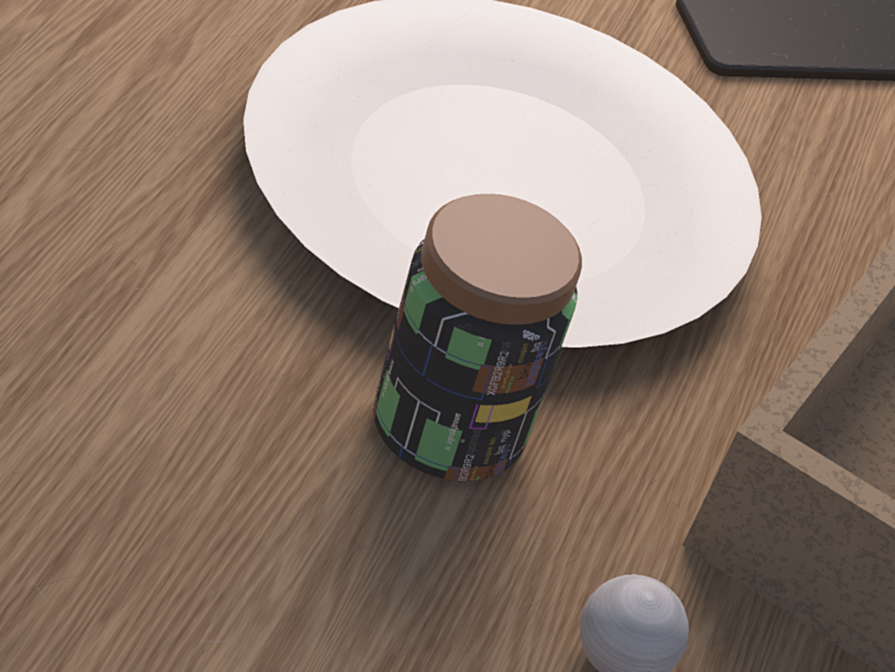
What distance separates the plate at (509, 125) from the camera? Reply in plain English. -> It's 0.948 meters away.
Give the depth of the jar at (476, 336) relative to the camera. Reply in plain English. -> Maybe 0.705 meters.
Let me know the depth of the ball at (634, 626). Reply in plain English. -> About 0.689 meters from the camera.
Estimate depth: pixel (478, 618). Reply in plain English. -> Pixel (478, 618) sits about 0.725 meters away.
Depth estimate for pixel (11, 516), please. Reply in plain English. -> Approximately 0.712 meters.
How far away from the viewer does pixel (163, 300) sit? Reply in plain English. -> It's about 0.812 meters away.
